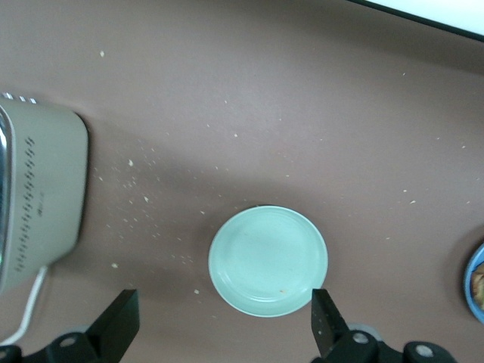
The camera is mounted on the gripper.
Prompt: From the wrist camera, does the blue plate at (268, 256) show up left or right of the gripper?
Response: right

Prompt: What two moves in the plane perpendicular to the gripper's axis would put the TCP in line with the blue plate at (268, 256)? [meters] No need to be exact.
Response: 0.05 meters to the right, 0.09 meters down

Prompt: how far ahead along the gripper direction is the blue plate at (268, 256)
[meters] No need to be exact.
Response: 0.34 meters

